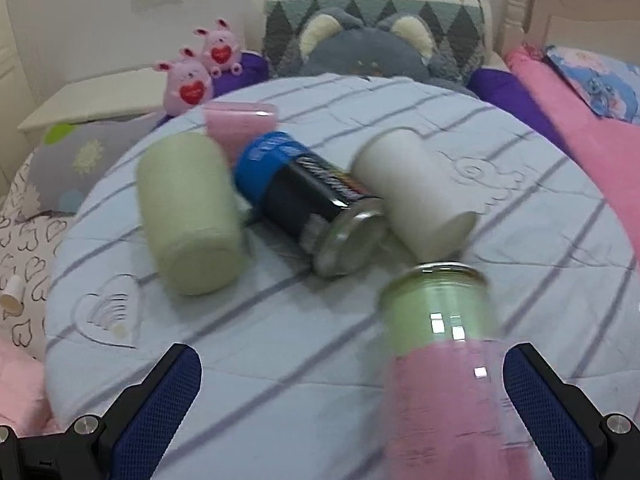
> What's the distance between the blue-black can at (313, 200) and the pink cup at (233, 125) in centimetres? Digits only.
13.2
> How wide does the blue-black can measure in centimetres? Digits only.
5.5
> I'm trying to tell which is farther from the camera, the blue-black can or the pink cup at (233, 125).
pink cup
